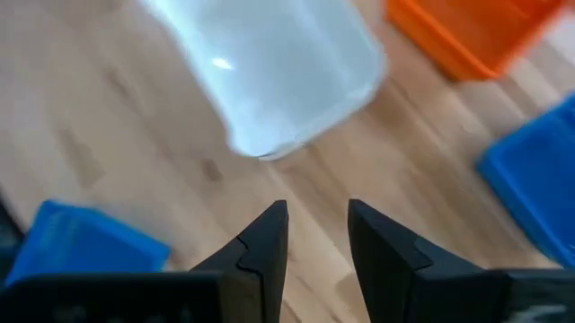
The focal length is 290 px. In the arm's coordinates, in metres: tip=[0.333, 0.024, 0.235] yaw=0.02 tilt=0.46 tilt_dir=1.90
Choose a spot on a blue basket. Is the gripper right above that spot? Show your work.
Blue basket: at (526, 167)
Where the gripper would land: (332, 194)
Gap right in the picture: about 0.216 m
Gap up in the picture: about 0.031 m
Picture right, in the arm's axes = (cos(yaw), sin(yaw)) = (cos(0.02), sin(0.02)) = (1.000, 0.020)
Picture up, in the arm's axes = (-sin(yaw), cos(yaw)) = (-0.020, 1.000)
Move = gap right * picture right + gap up * picture up = 0.216 * (1.000, 0.020) + 0.031 * (-0.020, 1.000) = (0.215, 0.035) m
New position = tip + move = (0.333, 0.024) + (0.215, 0.035) = (0.548, 0.059) m
Length of the move = sqrt(0.215^2 + 0.035^2) = 0.218 m
Lined up (within 0.02 m)? 0.218 >= 0.02, so no
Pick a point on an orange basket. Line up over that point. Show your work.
Orange basket: at (473, 34)
Where the gripper would land: (332, 194)
Gap right in the picture: about 0.168 m
Gap up in the picture: about 0.188 m
Picture right, in the arm's axes = (cos(yaw), sin(yaw)) = (cos(0.02), sin(0.02)) = (1.000, 0.020)
Picture up, in the arm's axes = (-sin(yaw), cos(yaw)) = (-0.020, 1.000)
Move = gap right * picture right + gap up * picture up = 0.168 * (1.000, 0.020) + 0.188 * (-0.020, 1.000) = (0.164, 0.191) m
New position = tip + move = (0.333, 0.024) + (0.164, 0.191) = (0.497, 0.215) m
Length of the move = sqrt(0.164^2 + 0.191^2) = 0.252 m
Already lined up (within 0.02 m)? 0.252 >= 0.02, so no
